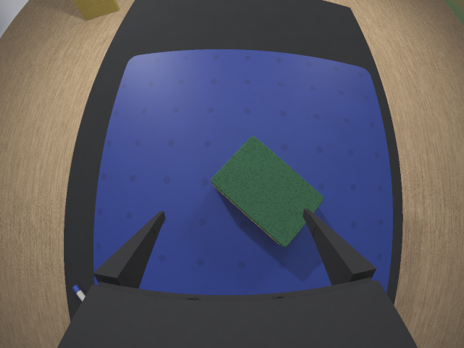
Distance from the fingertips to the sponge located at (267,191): 8.0 cm.
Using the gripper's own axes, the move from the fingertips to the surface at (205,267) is 3.4 cm left, 10.8 cm down and 5.1 cm forward.
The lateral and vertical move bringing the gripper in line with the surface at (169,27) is 11.9 cm left and 22.7 cm up.
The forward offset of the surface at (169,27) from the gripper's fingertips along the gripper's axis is 26.4 cm.
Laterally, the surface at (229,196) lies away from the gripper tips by 0.4 cm left.
